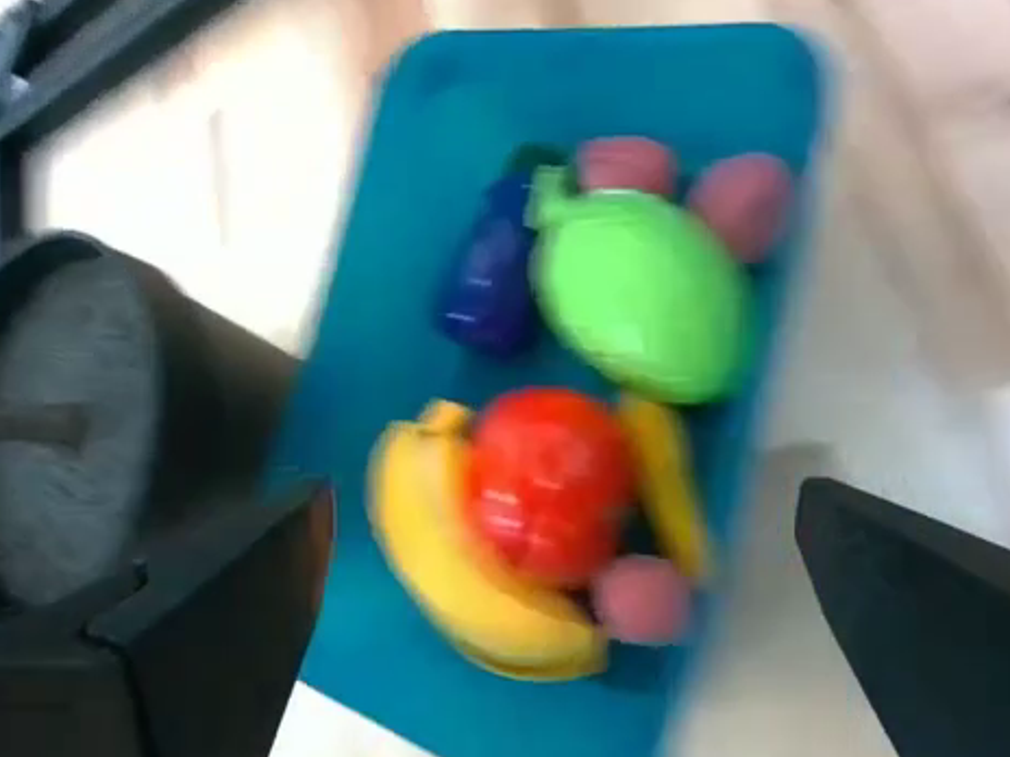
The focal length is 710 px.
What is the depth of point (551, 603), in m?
0.20
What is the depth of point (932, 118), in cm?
21.2
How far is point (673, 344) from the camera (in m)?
0.19
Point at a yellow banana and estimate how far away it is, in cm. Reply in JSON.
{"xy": [651, 420], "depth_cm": 20.5}
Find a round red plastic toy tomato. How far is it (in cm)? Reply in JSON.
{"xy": [549, 453], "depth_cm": 19.8}
